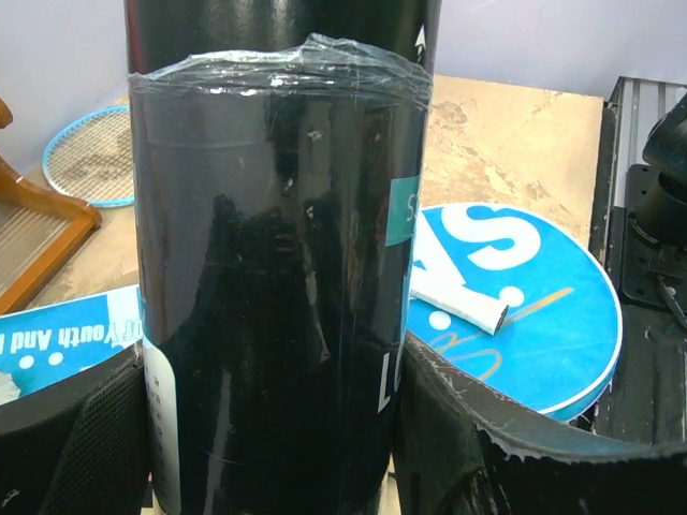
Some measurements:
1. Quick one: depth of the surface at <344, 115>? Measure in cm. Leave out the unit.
7.7
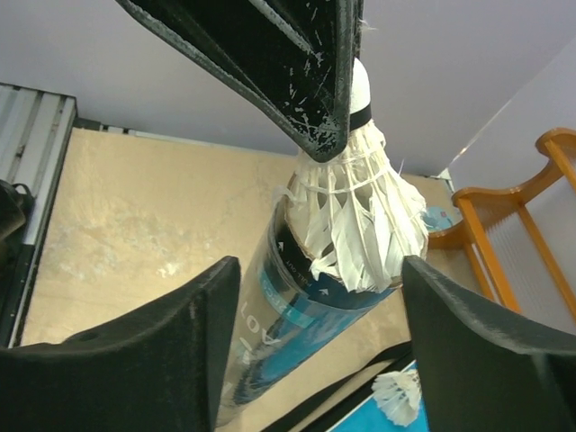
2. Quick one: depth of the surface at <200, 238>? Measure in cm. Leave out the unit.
58.1
